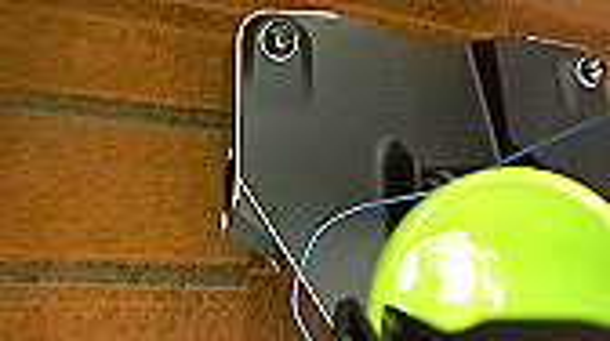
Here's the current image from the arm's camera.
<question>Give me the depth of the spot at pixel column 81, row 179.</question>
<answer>Around 65.0 centimetres.</answer>
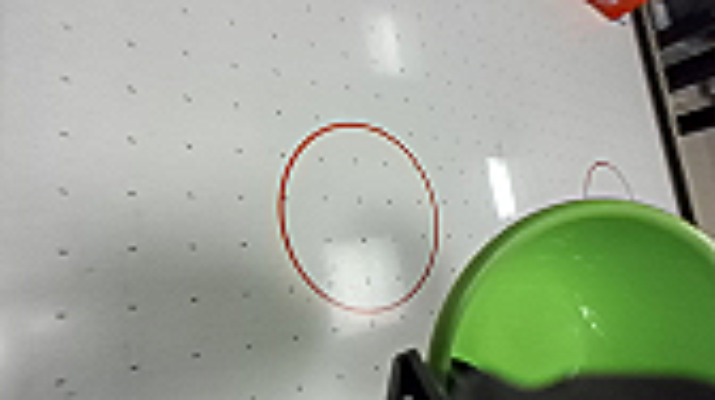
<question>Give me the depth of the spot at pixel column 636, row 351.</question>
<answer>Around 17.7 centimetres.</answer>
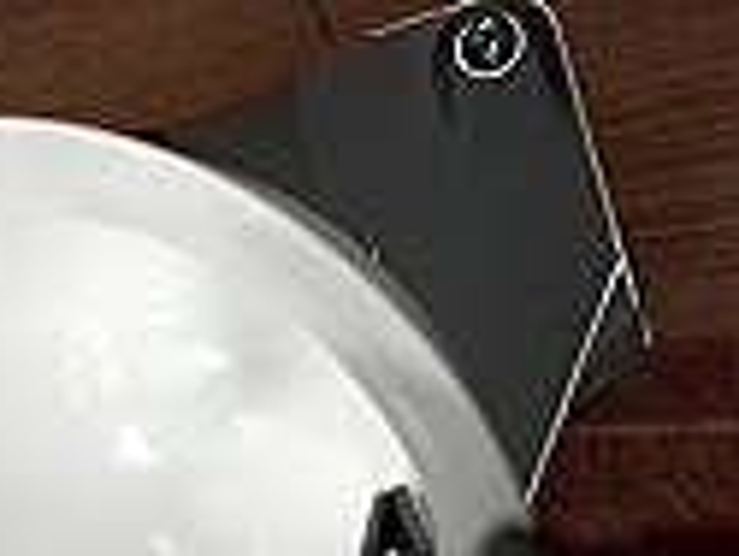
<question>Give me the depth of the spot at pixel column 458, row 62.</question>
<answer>Around 40.5 centimetres.</answer>
